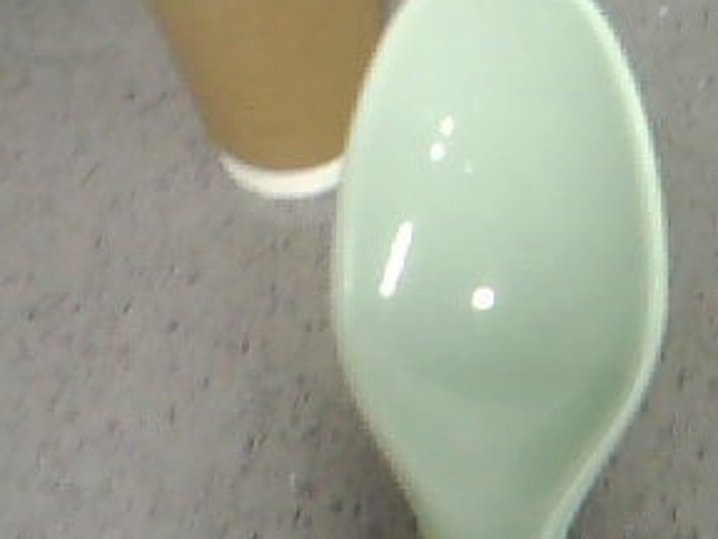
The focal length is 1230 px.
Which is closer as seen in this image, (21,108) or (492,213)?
(492,213)

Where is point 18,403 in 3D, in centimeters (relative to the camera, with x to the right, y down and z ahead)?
(-10.8, 4.3, 40.6)

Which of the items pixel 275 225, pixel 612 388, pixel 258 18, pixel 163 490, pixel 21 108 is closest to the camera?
pixel 612 388

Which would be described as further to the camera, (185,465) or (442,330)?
(185,465)

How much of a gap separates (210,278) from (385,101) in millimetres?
300

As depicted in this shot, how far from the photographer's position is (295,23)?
35.7cm

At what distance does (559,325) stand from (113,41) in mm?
398

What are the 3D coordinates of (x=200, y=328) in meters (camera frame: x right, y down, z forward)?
(-0.052, 0.020, 0.414)

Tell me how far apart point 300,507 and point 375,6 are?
0.155 m

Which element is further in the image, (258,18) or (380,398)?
(258,18)

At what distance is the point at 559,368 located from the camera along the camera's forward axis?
0.113 meters

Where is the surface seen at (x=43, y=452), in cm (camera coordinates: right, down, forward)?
(-9.8, 5.8, 39.6)

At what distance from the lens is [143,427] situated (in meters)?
0.397

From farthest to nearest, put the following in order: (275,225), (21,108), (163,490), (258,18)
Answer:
(21,108) → (275,225) → (163,490) → (258,18)

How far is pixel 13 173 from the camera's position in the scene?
1.494 feet

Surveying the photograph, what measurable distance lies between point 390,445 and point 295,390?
0.283 metres

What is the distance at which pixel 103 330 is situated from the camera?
41.7cm

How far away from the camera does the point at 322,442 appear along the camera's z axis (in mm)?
388

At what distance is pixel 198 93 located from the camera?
15.92 inches

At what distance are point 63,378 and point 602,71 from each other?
0.310 m

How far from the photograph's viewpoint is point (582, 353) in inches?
4.42

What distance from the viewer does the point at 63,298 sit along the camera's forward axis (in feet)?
1.394

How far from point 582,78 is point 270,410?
28.2 cm
